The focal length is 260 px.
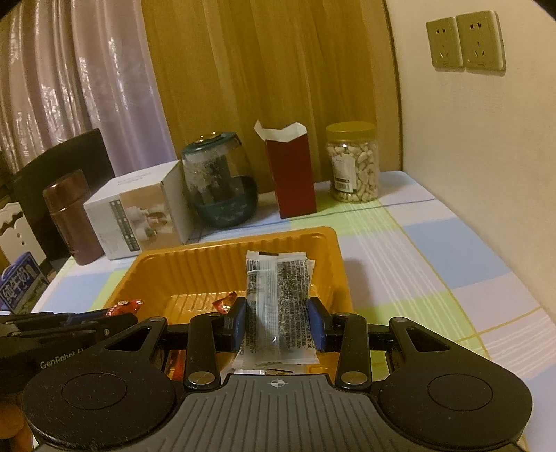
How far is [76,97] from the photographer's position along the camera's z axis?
0.997 m

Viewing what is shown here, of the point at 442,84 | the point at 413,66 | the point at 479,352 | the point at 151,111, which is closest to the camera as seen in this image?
the point at 479,352

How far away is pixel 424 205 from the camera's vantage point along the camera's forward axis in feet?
1.358

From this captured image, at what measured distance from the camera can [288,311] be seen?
0.136 m

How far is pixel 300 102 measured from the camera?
47.0 cm

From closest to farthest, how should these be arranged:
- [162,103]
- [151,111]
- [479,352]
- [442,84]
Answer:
1. [479,352]
2. [442,84]
3. [162,103]
4. [151,111]

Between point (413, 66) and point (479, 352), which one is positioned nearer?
point (479, 352)

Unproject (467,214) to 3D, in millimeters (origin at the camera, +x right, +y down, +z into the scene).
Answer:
(316, -43, 347)

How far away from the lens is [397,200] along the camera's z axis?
44.6 cm

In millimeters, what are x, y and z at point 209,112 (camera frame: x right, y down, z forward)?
(-137, -258, 470)

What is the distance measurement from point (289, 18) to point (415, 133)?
34.8 cm

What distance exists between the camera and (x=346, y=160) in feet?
1.387

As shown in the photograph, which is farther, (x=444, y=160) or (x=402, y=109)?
(x=402, y=109)

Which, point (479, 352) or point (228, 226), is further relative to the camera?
point (228, 226)

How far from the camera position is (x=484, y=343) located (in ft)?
0.611

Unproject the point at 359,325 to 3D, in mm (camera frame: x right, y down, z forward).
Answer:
(29, 30, 84)

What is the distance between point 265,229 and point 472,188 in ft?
1.170

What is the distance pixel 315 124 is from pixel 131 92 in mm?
1198

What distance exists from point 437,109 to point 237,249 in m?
0.410

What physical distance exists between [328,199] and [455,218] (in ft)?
0.797

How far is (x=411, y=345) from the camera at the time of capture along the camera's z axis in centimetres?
6.7

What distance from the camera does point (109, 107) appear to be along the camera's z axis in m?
1.126

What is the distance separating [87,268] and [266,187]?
43.7 centimetres
